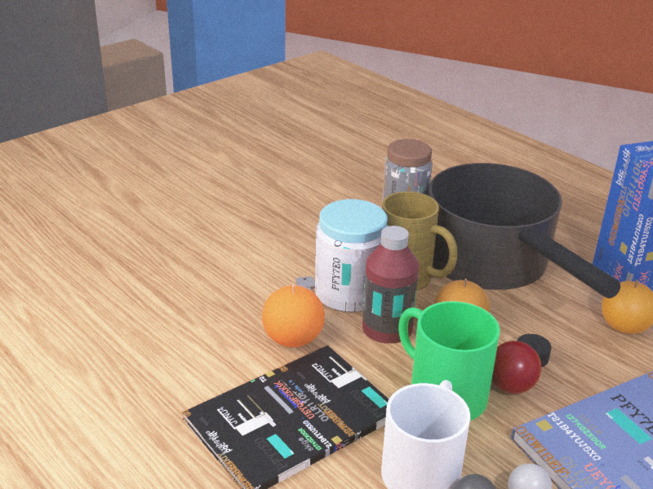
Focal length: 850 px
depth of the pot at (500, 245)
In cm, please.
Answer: The distance from the camera to the pot at (500, 245) is 105 centimeters.
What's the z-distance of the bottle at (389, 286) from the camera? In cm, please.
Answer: Along the camera's viewing axis, the bottle at (389, 286) is 95 centimeters out.
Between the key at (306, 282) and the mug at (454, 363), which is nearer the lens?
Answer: Between the mug at (454, 363) and the key at (306, 282), the one more in the foreground is the mug.
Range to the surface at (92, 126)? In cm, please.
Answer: The surface at (92, 126) has a depth from the camera of 146 centimeters.
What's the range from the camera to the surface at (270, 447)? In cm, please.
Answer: From the viewpoint of this photo, the surface at (270, 447) is 84 centimeters away.
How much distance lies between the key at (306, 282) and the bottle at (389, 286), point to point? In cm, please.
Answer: The bottle at (389, 286) lies at a distance from the key at (306, 282) of about 17 centimeters.
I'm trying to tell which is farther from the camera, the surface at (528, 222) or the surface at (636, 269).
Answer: Between the surface at (528, 222) and the surface at (636, 269), the more distant from the lens is the surface at (528, 222).
